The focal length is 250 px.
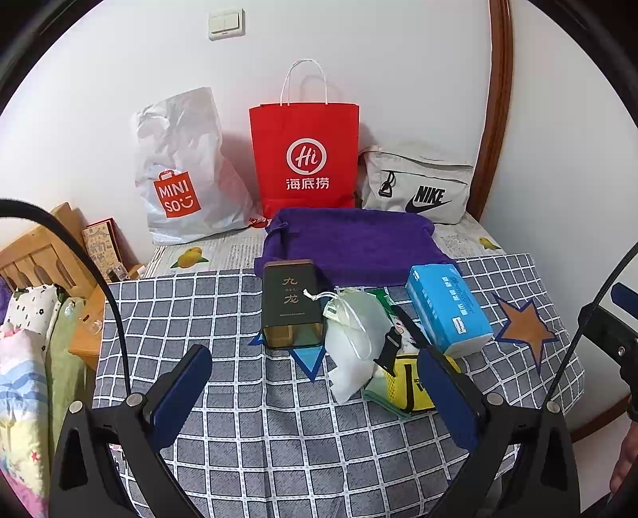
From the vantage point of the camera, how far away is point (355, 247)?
495mm

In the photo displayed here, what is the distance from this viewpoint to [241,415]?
259 mm

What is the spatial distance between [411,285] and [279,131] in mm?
395

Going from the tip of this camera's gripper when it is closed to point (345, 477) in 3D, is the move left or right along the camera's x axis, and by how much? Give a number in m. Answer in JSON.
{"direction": "right", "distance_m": 0.035}

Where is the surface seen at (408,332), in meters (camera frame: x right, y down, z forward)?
(0.133, 0.078, 0.324)

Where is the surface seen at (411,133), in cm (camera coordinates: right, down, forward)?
(28.3, -42.1, 58.6)

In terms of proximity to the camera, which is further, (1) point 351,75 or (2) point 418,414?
(1) point 351,75

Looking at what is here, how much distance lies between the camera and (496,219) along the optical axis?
0.670 metres

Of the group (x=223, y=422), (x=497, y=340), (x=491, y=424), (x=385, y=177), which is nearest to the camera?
(x=491, y=424)

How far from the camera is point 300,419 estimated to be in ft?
0.860

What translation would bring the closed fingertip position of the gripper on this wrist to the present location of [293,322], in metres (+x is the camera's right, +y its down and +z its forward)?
(-0.026, 0.020, 0.167)

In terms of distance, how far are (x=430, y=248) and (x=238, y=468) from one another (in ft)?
1.632

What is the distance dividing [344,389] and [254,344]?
14.4cm

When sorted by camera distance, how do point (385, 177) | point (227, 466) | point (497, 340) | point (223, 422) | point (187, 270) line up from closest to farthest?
point (227, 466)
point (223, 422)
point (497, 340)
point (187, 270)
point (385, 177)

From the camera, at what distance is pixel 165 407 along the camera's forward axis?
0.064 metres

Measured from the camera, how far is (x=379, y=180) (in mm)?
541

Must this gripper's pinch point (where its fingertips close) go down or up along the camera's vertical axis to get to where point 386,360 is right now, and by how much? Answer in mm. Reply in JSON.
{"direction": "down", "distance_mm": 61}

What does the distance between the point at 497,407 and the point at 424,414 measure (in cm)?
25.7

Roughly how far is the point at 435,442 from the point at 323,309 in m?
0.240

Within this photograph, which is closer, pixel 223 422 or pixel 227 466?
pixel 227 466

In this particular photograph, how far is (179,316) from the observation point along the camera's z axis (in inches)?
14.38

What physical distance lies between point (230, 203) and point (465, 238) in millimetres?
575

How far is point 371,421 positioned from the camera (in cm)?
26.0

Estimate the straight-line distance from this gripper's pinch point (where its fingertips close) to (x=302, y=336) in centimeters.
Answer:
19.4

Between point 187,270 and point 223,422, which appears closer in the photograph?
point 223,422

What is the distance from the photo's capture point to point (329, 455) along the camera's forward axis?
0.227m

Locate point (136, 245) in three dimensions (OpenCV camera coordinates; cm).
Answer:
(-62.7, -11.3, 69.2)
